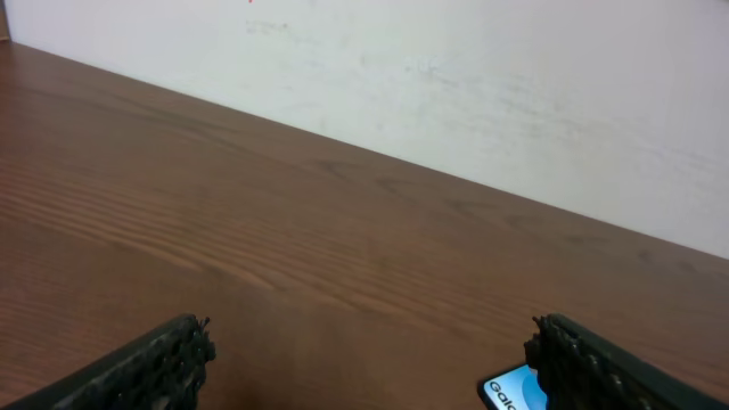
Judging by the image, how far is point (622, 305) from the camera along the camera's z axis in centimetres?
45.3

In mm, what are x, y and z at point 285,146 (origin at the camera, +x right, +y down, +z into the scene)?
(-120, -87, 542)

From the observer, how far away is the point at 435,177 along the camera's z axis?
60.7cm

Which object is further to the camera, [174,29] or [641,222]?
[641,222]

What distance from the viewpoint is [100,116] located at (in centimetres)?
46.6

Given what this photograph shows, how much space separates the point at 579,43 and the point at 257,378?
0.578 m

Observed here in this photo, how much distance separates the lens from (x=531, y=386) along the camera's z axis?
29.8 cm

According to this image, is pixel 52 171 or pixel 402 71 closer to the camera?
pixel 52 171

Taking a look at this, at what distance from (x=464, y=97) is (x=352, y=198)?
245 millimetres

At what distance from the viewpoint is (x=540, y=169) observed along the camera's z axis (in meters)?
0.621

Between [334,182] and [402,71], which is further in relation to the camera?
[402,71]

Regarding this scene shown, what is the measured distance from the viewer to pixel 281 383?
25.1cm

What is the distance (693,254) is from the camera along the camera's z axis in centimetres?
66.4

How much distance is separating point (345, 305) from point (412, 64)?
1.239ft

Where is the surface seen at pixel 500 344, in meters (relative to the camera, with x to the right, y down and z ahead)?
(0.123, 0.128, 0.340)

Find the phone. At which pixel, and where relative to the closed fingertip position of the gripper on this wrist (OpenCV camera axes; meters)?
(515,391), offset (0.118, 0.113, 0.195)

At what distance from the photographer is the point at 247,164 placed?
1.552ft

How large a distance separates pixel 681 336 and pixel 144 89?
0.800 meters
